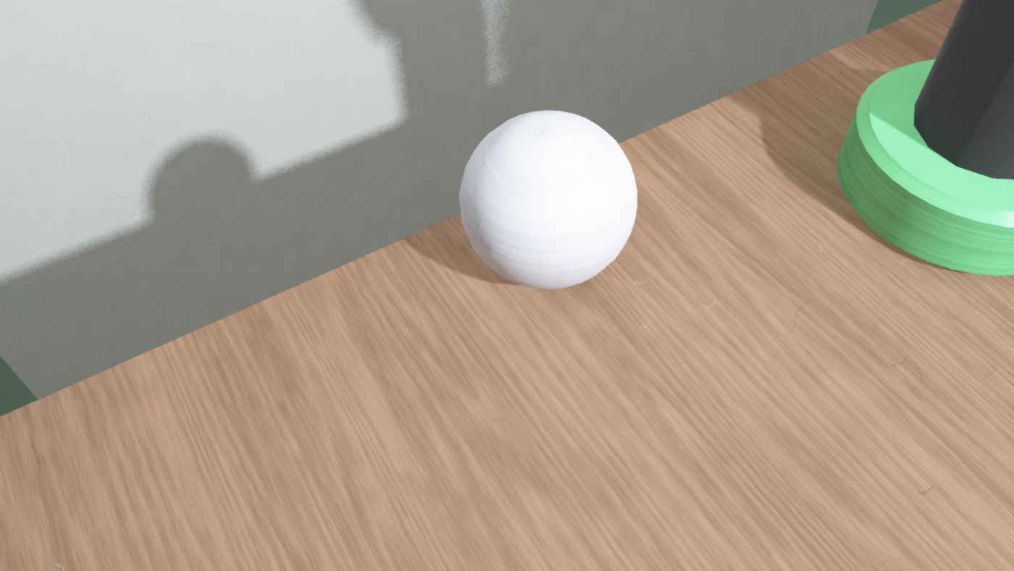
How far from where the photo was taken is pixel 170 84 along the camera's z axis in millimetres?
617

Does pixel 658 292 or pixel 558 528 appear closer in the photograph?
pixel 558 528

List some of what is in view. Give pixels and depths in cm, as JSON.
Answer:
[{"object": "ball", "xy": [548, 199], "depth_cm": 28.3}]

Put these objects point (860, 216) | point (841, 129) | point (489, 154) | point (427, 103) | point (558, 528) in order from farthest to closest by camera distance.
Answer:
point (427, 103), point (841, 129), point (860, 216), point (489, 154), point (558, 528)

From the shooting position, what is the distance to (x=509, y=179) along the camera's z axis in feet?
0.94

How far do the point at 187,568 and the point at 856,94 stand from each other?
1.161ft

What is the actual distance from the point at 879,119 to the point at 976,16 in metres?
0.06

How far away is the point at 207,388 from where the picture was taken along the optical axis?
306mm

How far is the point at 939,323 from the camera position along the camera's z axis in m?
0.32

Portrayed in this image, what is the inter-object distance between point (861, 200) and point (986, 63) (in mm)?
70

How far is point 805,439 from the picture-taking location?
28.9cm

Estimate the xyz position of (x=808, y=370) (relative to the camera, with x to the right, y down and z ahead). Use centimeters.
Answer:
(11.0, 3.1, 30.6)

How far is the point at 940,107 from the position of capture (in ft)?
1.04

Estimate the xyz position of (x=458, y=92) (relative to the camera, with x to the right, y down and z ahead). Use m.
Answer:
(-0.045, -0.179, 0.774)

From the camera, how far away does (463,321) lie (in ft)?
1.06

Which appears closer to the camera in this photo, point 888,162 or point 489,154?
point 489,154

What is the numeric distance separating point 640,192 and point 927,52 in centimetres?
18.3

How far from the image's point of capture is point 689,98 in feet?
3.19
